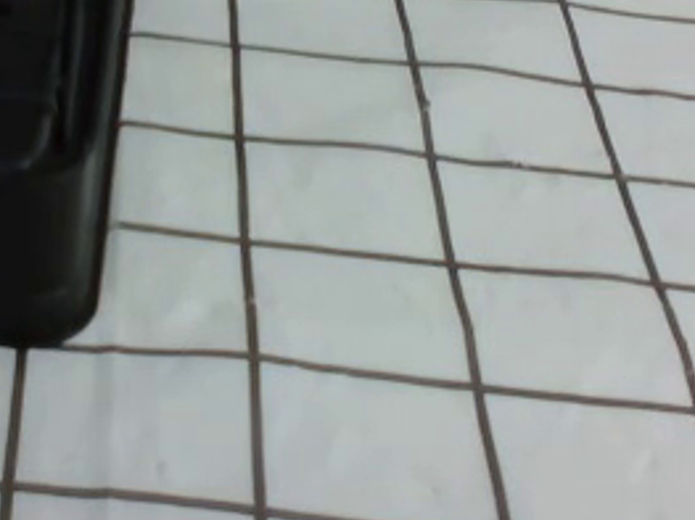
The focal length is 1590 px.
[request] Kindly provide the distance between point (683, 11) and point (511, 175). In cm, please.
[reply] 11.8
[request] how much deeper in the frame is point (622, 262) than point (80, 402)
In cm, please.
[reply] 7.7
[request] From the camera's point of view, is point (334, 323) or point (683, 11) farther away?
[reply] point (683, 11)
[request] How much distance separates the camera from point (511, 175) in cm?
[reply] 44.3
[request] From where this photo was taken, how far away is point (643, 170) in cm?
[reply] 45.8
